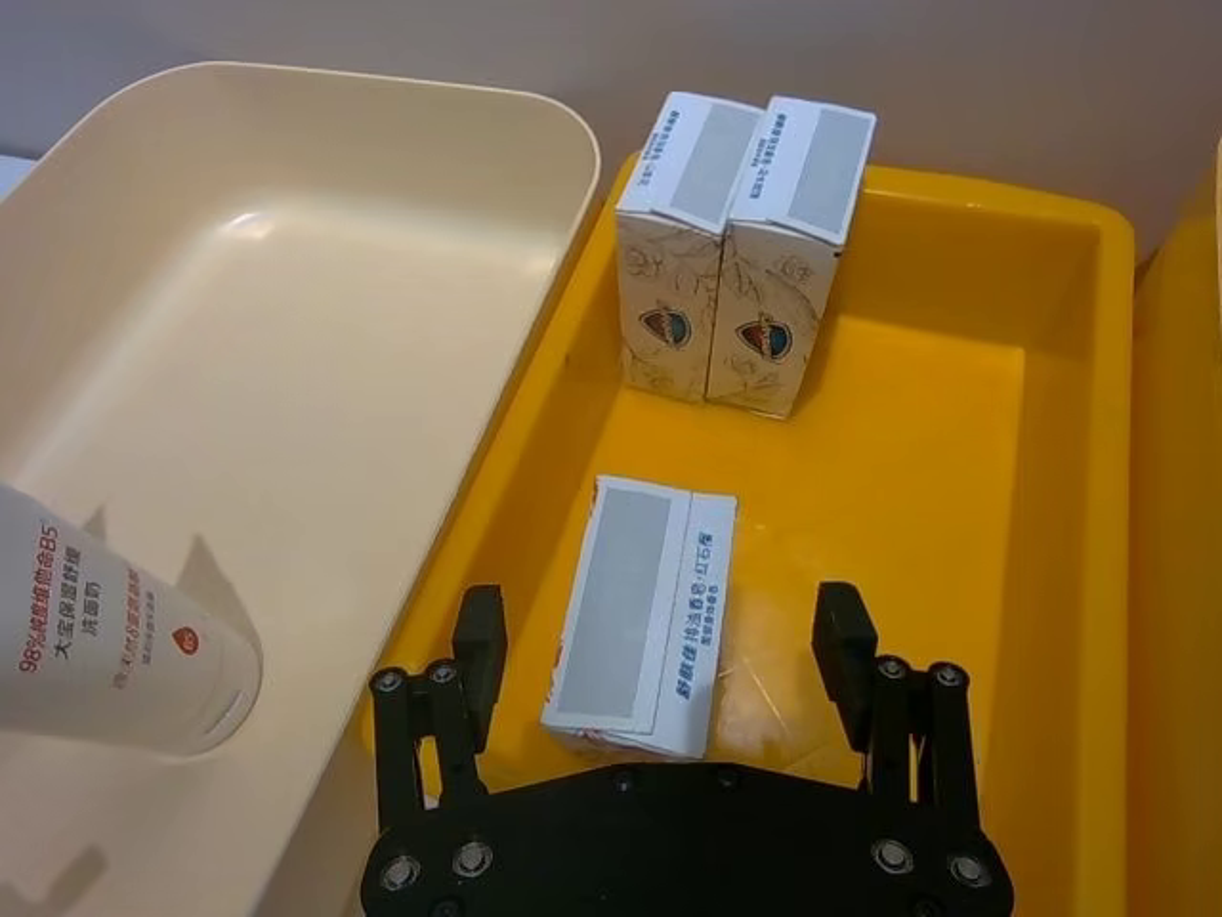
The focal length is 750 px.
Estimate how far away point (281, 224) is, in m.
0.40
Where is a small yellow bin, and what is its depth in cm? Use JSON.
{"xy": [995, 440], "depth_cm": 29.0}
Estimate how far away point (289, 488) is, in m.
0.32
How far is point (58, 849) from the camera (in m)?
0.26
